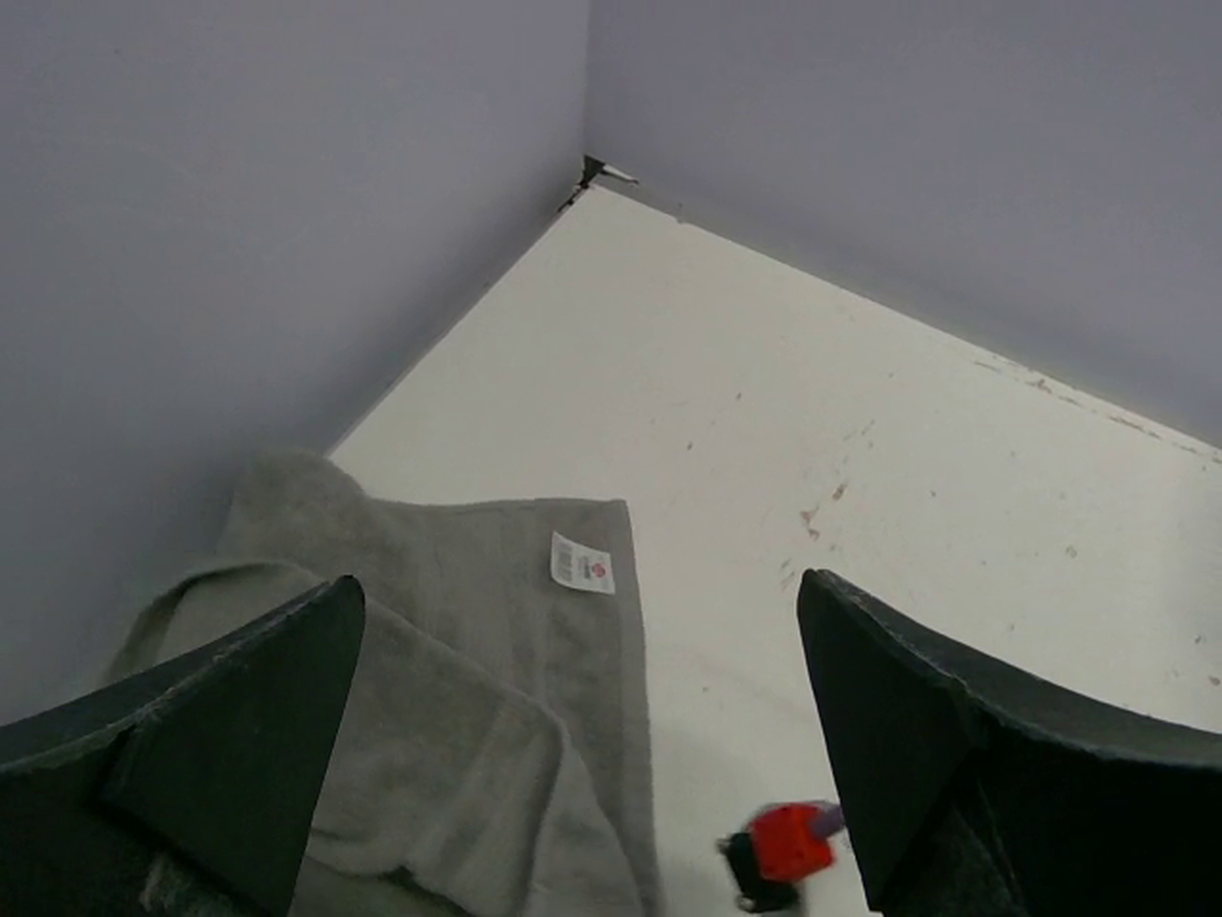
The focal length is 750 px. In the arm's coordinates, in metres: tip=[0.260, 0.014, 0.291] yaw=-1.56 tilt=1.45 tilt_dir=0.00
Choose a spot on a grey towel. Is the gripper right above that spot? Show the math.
Grey towel: at (485, 791)
Going straight down, the gripper lands at: (552, 823)
Error right in the image: about -0.034 m
Error up in the image: about 0.014 m
Image right, in the arm's axes = (cos(yaw), sin(yaw)) = (cos(-1.56), sin(-1.56)) = (0.011, -1.000)
Image up, in the arm's axes = (-sin(yaw), cos(yaw)) = (1.000, 0.011)
Move = error right * image right + error up * image up = -0.034 * (0.011, -1.000) + 0.014 * (1.000, 0.011) = (0.014, 0.034) m
New position = tip + move = (0.260, 0.014) + (0.014, 0.034) = (0.274, 0.048) m
Length of the move = sqrt(0.014^2 + 0.034^2) = 0.037 m
Lined up (within 0.02 m)? 0.037 >= 0.02, so no
